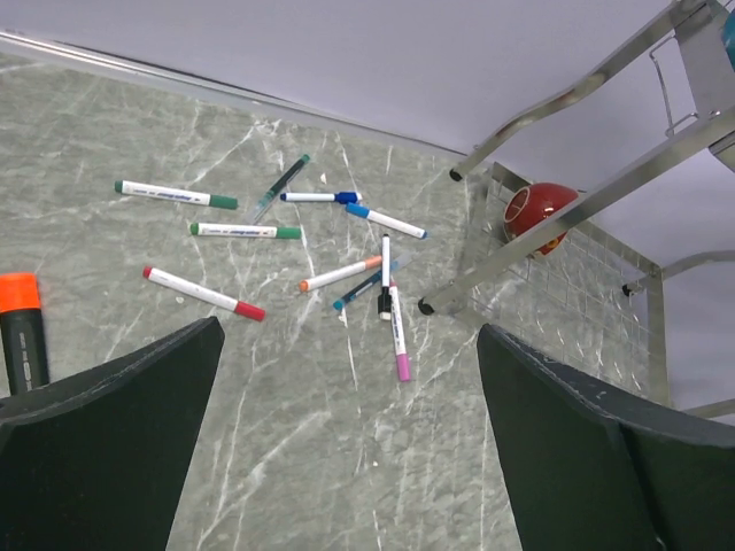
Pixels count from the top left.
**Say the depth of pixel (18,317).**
14.0 inches

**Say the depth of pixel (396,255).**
23.6 inches

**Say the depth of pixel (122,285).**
16.5 inches

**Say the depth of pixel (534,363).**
4.2 inches

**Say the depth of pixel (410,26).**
21.6 inches

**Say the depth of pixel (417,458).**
19.0 inches

